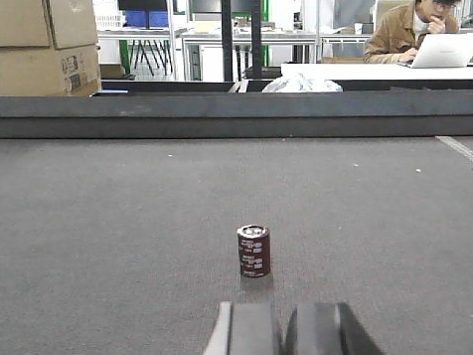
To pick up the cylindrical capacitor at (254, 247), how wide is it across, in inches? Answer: 1.1 in
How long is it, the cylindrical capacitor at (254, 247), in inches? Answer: 1.9 in
